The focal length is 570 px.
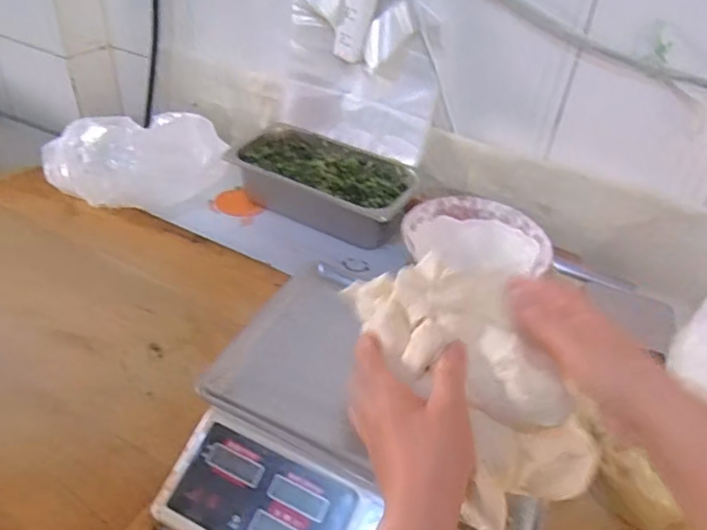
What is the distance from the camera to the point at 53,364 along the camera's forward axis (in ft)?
2.218

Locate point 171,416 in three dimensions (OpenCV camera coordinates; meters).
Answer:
(-0.198, 0.165, 0.630)

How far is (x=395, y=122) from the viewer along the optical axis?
38.33 inches

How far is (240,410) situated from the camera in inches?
21.14

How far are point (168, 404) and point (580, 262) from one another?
0.668 meters

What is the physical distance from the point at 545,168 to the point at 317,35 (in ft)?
1.428

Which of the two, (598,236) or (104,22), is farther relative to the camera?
(104,22)

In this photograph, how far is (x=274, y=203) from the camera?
945mm

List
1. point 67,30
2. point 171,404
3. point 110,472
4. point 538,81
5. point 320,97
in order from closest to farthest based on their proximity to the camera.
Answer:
point 110,472
point 171,404
point 538,81
point 320,97
point 67,30

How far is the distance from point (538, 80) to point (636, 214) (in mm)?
254

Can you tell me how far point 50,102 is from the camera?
1211mm

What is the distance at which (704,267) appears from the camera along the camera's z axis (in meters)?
0.824

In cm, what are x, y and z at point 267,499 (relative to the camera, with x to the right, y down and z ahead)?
(-7.9, 21.5, 53.1)

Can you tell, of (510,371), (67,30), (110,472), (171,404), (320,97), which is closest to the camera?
(510,371)

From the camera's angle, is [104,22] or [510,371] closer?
[510,371]

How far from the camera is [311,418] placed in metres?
0.535

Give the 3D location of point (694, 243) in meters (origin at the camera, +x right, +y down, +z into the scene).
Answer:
(0.499, -0.031, 0.827)

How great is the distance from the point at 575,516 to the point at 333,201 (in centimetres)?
52.6

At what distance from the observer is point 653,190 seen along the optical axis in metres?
0.844

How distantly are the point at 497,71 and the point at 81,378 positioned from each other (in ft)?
2.372

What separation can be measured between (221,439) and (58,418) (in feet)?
0.657

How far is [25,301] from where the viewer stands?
0.748m

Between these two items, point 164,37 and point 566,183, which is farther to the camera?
point 164,37
